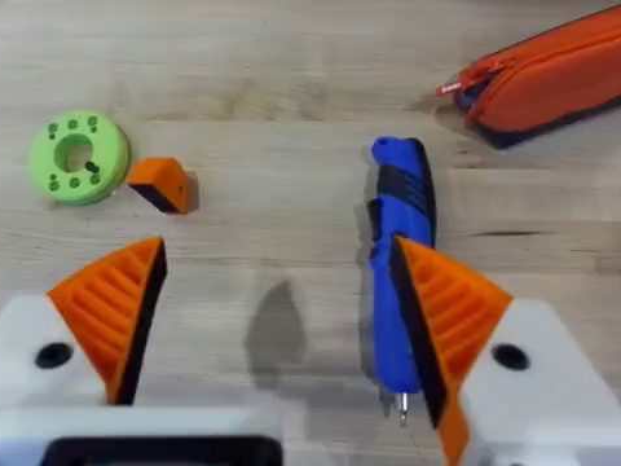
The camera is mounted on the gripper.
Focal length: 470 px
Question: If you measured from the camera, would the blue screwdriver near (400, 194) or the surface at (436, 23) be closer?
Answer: blue screwdriver near (400, 194)

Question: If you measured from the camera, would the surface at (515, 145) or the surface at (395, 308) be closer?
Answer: surface at (395, 308)

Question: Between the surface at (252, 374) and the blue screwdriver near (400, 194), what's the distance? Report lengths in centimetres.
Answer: 19.2

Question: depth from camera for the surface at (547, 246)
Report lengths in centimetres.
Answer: 41.4

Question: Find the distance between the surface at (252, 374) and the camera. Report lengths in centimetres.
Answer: 39.4

